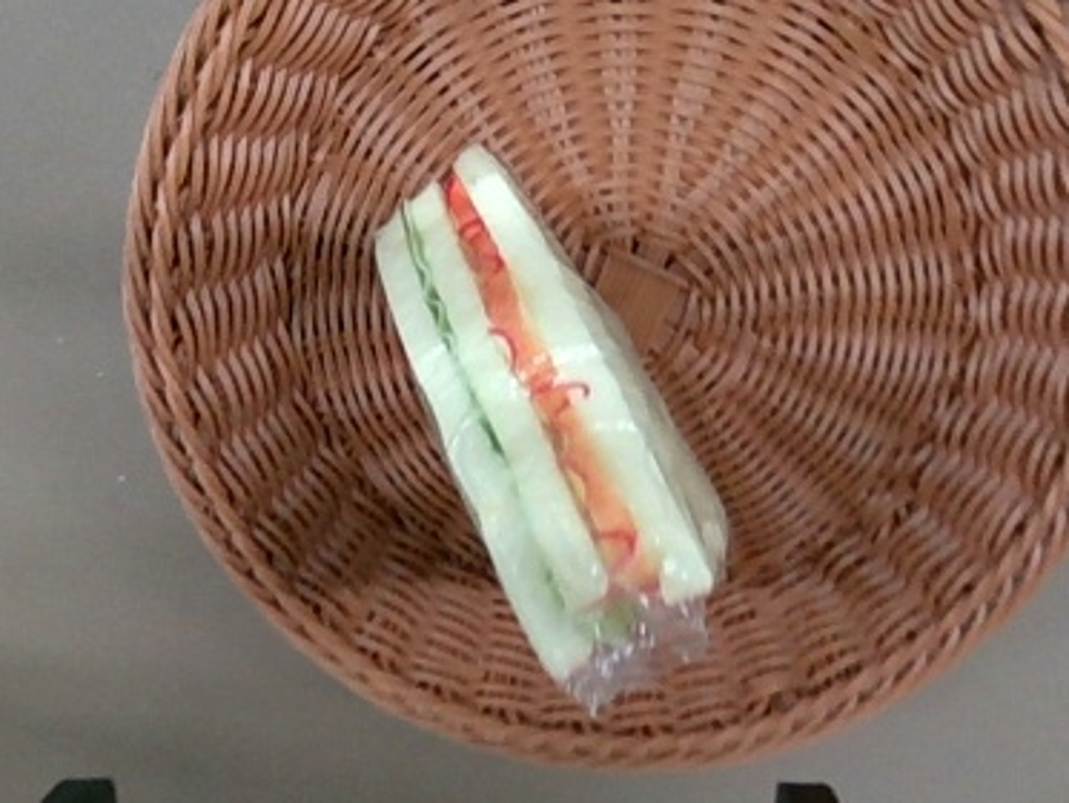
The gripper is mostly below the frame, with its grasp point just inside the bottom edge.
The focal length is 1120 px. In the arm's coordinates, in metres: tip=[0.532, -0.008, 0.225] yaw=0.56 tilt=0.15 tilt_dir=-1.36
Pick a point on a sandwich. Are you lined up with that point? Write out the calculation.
Sandwich: pixel (545, 414)
Where the gripper would land: (510, 502)
Gap right in the image ~ 0.008 m
Gap up in the image ~ 0.021 m
Image right, in the arm's axes = (cos(yaw), sin(yaw)) = (cos(0.56), sin(0.56)) = (0.847, 0.531)
Image up, in the arm's axes = (-sin(yaw), cos(yaw)) = (-0.531, 0.847)
Move = gap right * image right + gap up * image up = 0.008 * (0.847, 0.531) + 0.021 * (-0.531, 0.847) = (-0.004, 0.022) m
New position = tip + move = (0.532, -0.008) + (-0.004, 0.022) = (0.528, 0.014) m
Length of the move = sqrt((-0.004)**2 + 0.022**2) = 0.022 m
Lined up (within 0.02 m)? 0.022 >= 0.02, so no
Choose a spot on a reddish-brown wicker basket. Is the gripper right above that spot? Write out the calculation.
Reddish-brown wicker basket: pixel (904, 170)
Where the gripper would land: (510, 502)
Gap right in the image ~ 0.115 m
Gap up in the image ~ 0.074 m
Image right, in the arm's axes = (cos(yaw), sin(yaw)) = (cos(0.56), sin(0.56)) = (0.847, 0.531)
Image up, in the arm's axes = (-sin(yaw), cos(yaw)) = (-0.531, 0.847)
Move = gap right * image right + gap up * image up = 0.115 * (0.847, 0.531) + 0.074 * (-0.531, 0.847) = (0.058, 0.124) m
New position = tip + move = (0.532, -0.008) + (0.058, 0.124) = (0.590, 0.116) m
Length of the move = sqrt(0.058**2 + 0.124**2) = 0.137 m
Lined up (within 0.02 m)? 0.137 >= 0.02, so no
